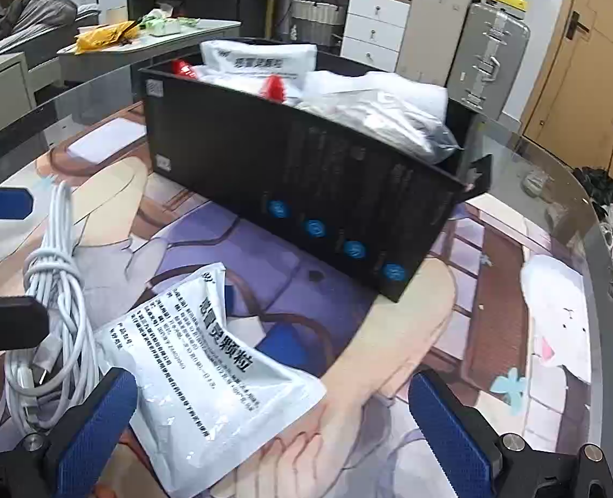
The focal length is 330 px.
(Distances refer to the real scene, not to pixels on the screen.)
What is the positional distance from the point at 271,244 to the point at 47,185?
17.4 cm

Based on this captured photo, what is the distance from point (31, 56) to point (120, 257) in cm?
184.1

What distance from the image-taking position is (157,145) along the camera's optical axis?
0.185m

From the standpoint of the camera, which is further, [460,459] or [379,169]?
[379,169]

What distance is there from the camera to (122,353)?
0.114 meters

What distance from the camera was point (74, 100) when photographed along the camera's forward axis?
0.320 metres

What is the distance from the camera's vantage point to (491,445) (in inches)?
2.52

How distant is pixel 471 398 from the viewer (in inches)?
5.16

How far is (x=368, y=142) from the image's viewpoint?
121 mm

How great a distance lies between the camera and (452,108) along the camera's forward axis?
0.192 metres

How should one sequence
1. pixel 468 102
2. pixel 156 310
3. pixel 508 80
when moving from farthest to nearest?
pixel 468 102
pixel 508 80
pixel 156 310

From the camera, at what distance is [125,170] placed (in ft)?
0.664

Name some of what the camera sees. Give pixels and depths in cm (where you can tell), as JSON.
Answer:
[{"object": "pouch", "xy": [214, 376], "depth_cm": 11.4}, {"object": "cable", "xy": [52, 295]}]

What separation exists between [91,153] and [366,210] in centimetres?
21.5

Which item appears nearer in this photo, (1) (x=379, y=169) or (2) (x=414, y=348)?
(1) (x=379, y=169)

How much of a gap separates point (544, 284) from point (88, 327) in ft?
0.909

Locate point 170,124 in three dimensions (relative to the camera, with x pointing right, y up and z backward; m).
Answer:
(-0.075, 0.073, -0.168)

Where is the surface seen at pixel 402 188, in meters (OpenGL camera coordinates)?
(0.038, 0.024, -0.125)
